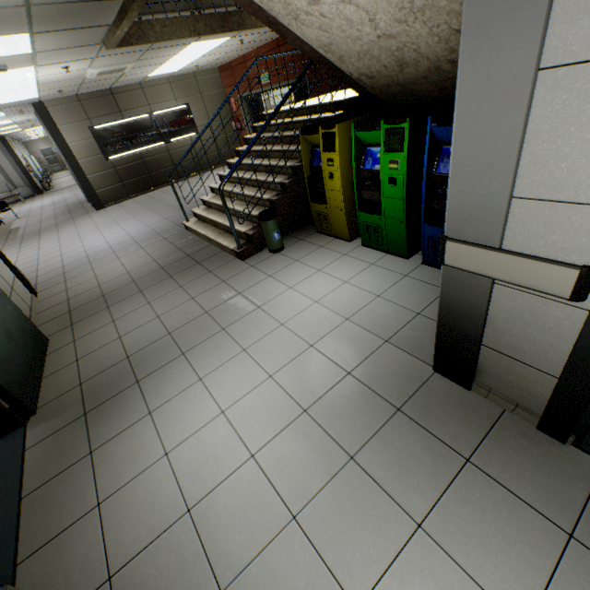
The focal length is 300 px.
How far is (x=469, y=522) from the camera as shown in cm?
159

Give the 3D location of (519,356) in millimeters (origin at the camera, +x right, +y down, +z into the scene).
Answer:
(1342, 367, 1764)

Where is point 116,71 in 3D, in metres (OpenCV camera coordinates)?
(-4.18, -5.24, 6.92)

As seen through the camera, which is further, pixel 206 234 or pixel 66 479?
pixel 206 234

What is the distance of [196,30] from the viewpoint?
546cm

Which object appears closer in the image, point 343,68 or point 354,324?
point 354,324

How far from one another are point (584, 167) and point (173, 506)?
2.83 m

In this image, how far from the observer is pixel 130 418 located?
2631 mm

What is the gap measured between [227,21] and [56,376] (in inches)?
267

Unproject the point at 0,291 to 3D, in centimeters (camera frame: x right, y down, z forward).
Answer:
(-339, -4, 339)

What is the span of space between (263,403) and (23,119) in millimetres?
16220

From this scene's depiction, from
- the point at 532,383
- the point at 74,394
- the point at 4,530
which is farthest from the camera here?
the point at 74,394

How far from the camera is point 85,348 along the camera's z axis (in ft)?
12.1

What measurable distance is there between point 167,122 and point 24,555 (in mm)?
12308

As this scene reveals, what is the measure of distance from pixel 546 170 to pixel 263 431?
2.29 m

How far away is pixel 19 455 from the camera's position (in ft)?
8.27

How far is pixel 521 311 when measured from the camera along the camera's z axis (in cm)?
162

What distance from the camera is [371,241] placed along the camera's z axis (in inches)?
162

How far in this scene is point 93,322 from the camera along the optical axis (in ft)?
13.6

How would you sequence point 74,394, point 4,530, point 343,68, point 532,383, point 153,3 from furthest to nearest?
point 153,3 > point 343,68 > point 74,394 > point 4,530 > point 532,383

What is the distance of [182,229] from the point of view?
6.77 meters

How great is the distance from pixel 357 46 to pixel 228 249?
322 cm
